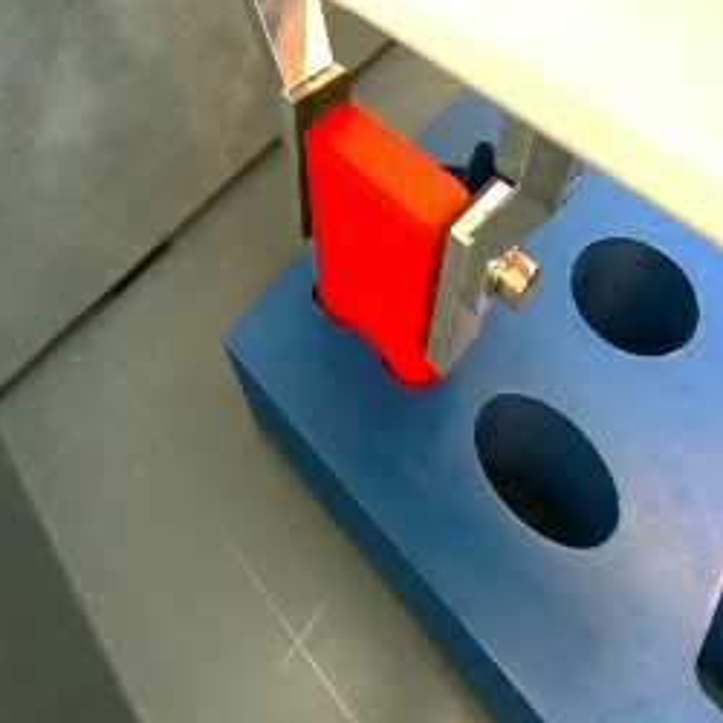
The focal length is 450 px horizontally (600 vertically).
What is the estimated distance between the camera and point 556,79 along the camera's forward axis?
2.62 inches

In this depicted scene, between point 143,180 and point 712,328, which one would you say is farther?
point 143,180

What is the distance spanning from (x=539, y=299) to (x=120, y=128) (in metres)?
0.230

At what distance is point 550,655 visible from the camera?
11.9cm

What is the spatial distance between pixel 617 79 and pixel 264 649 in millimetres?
171

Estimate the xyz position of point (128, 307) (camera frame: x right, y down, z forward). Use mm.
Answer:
(-131, -23, 250)

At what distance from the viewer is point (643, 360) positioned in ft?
0.510

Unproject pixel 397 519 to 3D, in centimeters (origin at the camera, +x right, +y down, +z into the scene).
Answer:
(1.1, 3.6, 13.8)

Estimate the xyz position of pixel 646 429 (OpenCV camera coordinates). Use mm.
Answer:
(90, 16, 145)

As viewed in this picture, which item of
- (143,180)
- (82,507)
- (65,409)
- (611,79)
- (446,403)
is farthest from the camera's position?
(143,180)

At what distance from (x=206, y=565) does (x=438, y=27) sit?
0.170 m

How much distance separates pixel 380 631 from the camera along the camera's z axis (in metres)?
0.171

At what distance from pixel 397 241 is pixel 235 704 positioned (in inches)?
5.39

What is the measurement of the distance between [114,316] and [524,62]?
24.2 centimetres

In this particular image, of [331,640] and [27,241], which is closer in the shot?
[331,640]

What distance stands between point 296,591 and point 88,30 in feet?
0.799

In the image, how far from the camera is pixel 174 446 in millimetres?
210

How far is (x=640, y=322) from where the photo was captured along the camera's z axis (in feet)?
0.641

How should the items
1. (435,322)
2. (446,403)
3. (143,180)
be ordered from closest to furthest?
1. (435,322)
2. (446,403)
3. (143,180)

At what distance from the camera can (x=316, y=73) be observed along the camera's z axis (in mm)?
144

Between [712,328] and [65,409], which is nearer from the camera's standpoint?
[712,328]

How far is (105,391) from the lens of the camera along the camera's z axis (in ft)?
0.741

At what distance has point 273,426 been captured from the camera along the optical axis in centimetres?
18.6
